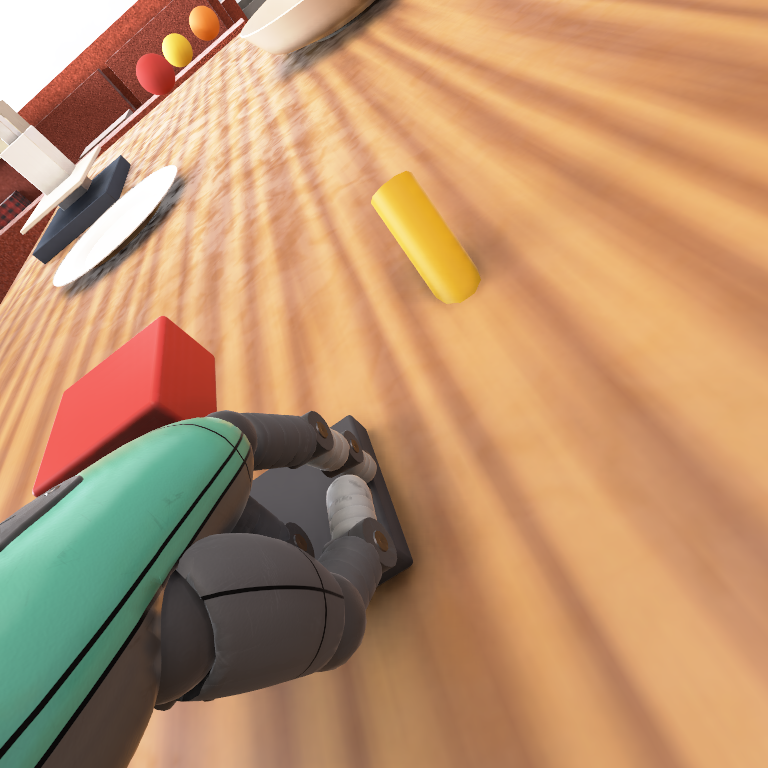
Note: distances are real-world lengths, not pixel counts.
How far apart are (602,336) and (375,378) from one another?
117 millimetres

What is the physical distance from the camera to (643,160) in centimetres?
27.0

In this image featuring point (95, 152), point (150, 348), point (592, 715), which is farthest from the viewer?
point (95, 152)

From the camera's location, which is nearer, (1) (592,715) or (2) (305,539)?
(1) (592,715)

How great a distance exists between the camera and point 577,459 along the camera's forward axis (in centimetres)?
19.4

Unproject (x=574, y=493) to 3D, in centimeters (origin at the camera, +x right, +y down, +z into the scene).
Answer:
(6.9, 3.9, 18.7)

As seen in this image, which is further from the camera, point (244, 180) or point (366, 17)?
point (366, 17)

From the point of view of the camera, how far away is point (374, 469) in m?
0.216

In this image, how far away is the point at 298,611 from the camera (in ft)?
0.331

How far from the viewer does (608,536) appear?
0.566 feet

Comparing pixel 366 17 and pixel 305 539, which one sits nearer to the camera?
pixel 305 539

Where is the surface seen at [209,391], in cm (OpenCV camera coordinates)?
(-5.9, 0.3, 17.6)

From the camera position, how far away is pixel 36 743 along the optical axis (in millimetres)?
60

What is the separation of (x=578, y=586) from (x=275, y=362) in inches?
9.45

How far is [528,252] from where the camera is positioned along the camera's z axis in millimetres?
277

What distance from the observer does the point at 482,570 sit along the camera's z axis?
189mm

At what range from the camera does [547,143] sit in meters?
0.327

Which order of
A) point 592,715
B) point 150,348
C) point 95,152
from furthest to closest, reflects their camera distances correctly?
point 95,152 → point 150,348 → point 592,715

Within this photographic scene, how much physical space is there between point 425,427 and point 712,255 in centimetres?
14.0

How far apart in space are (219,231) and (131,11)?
319.1cm

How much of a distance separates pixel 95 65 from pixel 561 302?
12.033ft

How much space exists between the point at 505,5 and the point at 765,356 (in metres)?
0.485

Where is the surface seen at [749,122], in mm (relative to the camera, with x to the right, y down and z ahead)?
(173, -124, 246)
